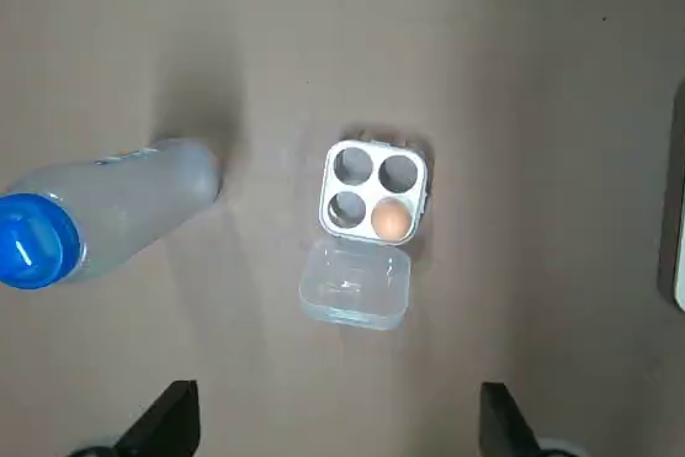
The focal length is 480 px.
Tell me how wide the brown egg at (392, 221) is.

4.0 centimetres, roughly.

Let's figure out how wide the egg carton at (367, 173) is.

I'd put it at 10.8 centimetres.

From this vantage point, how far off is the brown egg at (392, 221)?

About 47.9 centimetres from the camera.

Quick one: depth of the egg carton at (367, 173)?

I'd say 50.7 centimetres.

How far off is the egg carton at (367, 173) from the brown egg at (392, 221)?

They're about 6.4 centimetres apart.

